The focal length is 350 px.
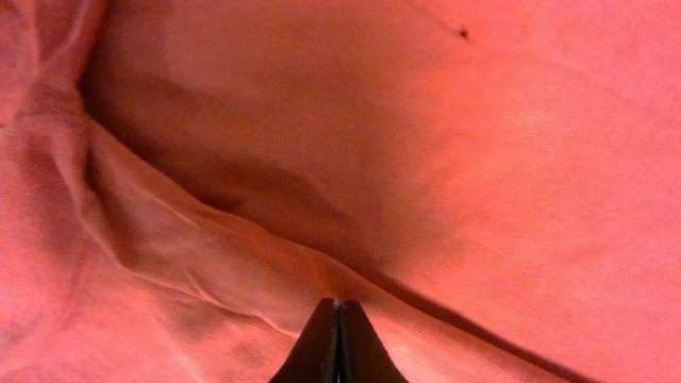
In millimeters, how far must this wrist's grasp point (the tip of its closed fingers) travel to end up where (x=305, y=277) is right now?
16

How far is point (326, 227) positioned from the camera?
0.370 ft

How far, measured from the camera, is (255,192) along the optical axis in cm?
11.5

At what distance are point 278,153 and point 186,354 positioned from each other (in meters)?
0.074

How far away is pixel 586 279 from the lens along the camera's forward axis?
102mm

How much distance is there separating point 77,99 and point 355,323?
109 mm

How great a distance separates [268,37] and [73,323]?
0.122 metres

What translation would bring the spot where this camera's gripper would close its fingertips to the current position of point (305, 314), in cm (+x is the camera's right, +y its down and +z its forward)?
(-0.9, 0.2, 0.9)

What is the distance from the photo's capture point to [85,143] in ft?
0.348

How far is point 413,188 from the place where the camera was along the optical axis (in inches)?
4.23

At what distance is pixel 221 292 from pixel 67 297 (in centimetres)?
5.9

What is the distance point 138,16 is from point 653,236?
174mm

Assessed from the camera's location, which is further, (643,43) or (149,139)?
(149,139)

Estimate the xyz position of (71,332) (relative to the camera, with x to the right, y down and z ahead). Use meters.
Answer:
(-0.097, 0.052, 0.124)

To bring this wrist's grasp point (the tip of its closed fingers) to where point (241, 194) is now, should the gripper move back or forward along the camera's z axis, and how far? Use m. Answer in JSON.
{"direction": "forward", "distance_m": 0.020}

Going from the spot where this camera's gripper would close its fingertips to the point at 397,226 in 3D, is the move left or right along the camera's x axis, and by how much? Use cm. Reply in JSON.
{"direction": "right", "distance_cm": 1.9}

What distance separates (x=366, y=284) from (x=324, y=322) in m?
0.034

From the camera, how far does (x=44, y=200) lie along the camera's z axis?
10.8 centimetres

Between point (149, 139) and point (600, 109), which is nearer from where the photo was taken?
point (600, 109)

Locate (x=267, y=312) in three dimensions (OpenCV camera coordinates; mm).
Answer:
(-21, 37, 106)

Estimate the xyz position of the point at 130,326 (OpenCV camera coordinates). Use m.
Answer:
(-0.072, 0.047, 0.119)

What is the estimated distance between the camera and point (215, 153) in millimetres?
115

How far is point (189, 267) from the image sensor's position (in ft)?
0.349

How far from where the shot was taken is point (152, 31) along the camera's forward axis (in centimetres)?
11.5
